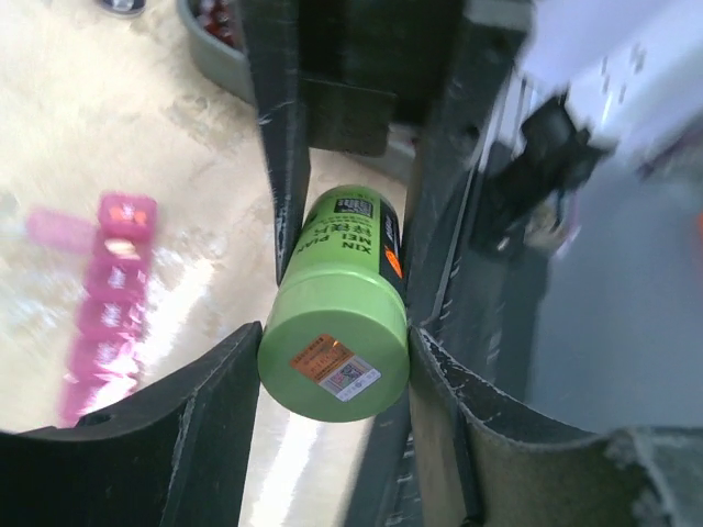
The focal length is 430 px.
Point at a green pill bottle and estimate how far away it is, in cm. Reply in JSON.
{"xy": [333, 351], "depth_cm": 12.9}
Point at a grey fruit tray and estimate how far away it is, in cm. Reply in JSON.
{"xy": [223, 65], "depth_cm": 41.0}
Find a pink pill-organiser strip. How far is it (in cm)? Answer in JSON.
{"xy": [103, 368], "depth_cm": 27.9}
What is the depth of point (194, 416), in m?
0.083
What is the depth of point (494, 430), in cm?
6.6
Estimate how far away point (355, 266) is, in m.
0.143
